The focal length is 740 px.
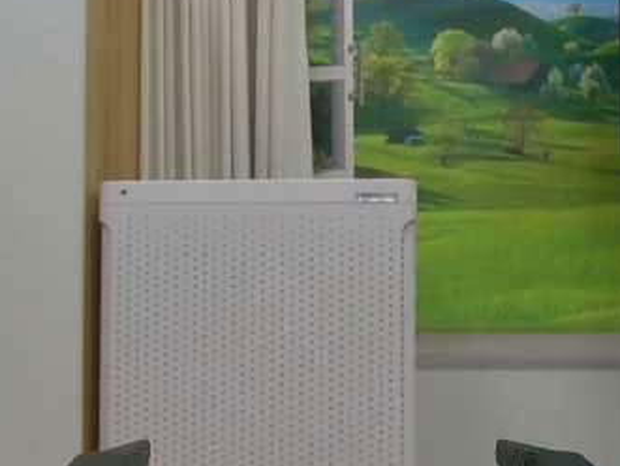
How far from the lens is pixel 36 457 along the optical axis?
4.078ft

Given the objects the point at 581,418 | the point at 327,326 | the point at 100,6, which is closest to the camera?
the point at 327,326

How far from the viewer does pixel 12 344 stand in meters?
1.261

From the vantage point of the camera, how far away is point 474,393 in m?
1.713

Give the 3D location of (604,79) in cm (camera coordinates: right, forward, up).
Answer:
(67.7, 175.4, 35.1)

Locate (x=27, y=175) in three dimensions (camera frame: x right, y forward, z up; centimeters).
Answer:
(-49.4, 128.6, 9.9)

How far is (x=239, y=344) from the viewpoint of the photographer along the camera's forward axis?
1.264 meters

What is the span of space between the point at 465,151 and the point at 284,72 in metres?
0.459

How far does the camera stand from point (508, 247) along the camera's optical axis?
173.9 cm

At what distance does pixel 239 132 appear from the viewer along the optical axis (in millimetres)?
1656

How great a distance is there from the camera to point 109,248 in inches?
50.77

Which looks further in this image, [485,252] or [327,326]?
[485,252]

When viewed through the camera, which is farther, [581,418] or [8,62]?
[581,418]

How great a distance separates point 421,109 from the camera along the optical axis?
5.831 feet

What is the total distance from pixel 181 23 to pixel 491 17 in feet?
2.370

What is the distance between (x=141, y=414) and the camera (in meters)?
1.259

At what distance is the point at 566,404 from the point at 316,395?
0.745m

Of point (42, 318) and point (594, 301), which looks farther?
point (594, 301)

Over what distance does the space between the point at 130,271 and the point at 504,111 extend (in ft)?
3.187

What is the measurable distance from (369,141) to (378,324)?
635mm

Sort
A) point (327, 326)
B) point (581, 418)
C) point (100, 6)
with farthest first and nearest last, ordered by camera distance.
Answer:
point (581, 418), point (100, 6), point (327, 326)

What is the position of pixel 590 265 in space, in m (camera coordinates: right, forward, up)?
(0.646, 1.726, -0.078)

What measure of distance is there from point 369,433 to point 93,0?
2.978ft
